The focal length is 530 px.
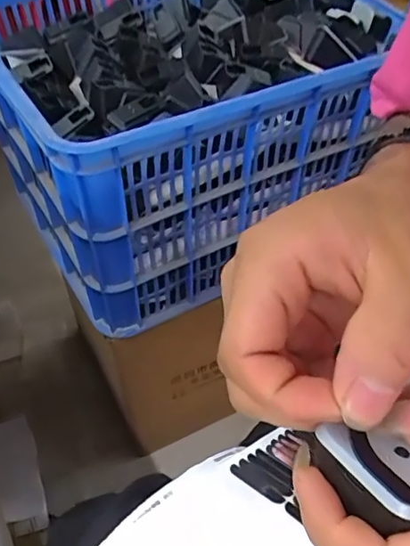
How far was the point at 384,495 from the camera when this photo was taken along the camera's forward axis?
147 mm

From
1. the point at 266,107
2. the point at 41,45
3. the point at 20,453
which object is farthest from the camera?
the point at 20,453

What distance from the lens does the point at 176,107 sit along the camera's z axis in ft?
2.03

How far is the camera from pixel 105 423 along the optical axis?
1.16 meters

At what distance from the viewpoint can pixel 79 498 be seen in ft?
3.08

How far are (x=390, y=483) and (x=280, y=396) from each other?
0.04 meters

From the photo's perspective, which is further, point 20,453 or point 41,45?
point 20,453

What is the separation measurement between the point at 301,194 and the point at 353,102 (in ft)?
0.41

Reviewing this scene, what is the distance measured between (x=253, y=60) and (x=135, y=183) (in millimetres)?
251

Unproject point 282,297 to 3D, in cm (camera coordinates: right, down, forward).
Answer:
(2.5, 0.9, 17.4)

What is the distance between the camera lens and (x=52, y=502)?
925 mm

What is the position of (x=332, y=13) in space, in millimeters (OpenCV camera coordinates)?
(188, -376, 820)

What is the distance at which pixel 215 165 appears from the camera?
2.000 ft

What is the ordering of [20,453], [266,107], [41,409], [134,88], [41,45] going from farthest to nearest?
[41,409]
[20,453]
[41,45]
[134,88]
[266,107]

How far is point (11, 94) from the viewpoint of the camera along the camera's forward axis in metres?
0.56

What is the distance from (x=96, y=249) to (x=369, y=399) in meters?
0.46

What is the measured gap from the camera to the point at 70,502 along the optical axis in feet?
3.05

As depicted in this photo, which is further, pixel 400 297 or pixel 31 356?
pixel 31 356

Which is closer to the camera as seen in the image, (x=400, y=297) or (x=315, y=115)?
(x=400, y=297)

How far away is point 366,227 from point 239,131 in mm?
428

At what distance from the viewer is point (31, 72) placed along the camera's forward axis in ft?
2.21

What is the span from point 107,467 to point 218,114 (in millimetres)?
728

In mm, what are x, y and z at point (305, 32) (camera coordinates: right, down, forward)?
(136, -321, 755)
